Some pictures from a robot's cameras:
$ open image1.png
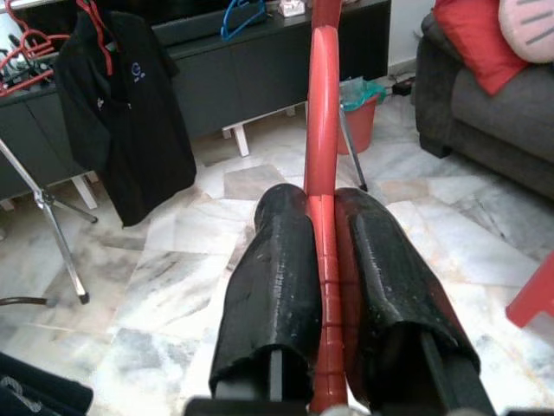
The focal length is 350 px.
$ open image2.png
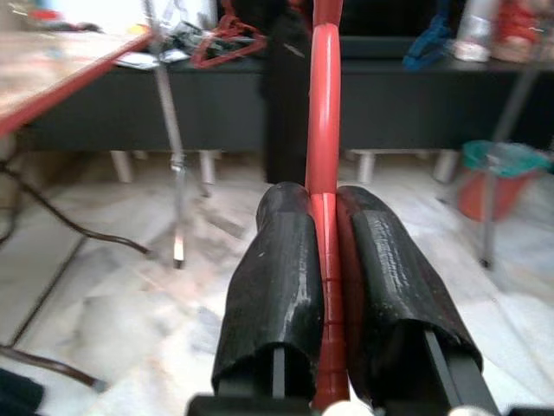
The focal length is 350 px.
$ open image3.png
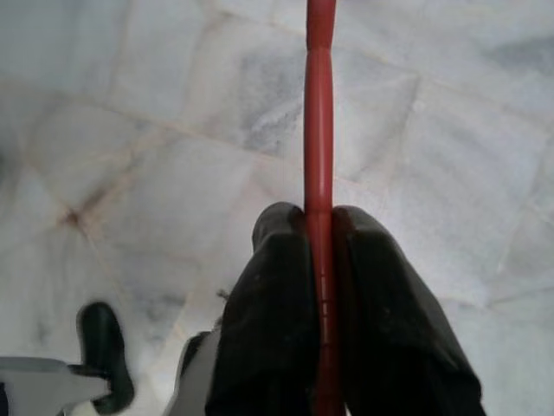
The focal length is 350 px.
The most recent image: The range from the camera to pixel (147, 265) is 62.4 cm.
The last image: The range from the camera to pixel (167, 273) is 62.5 cm.
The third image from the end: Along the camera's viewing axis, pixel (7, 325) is 105.5 cm out.
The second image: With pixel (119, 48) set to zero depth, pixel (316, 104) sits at -69.6 cm.
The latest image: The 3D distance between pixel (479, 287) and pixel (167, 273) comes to 56.6 cm.
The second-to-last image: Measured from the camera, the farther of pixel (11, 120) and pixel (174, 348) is pixel (174, 348).
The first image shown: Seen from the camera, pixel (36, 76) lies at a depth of 109.0 cm.
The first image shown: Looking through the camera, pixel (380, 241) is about 6.7 cm away.
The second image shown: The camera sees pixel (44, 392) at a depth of 82.5 cm.
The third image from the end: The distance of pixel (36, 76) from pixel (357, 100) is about 108.2 cm.
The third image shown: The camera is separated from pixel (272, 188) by 63.7 cm.
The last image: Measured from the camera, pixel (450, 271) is 63.3 cm away.
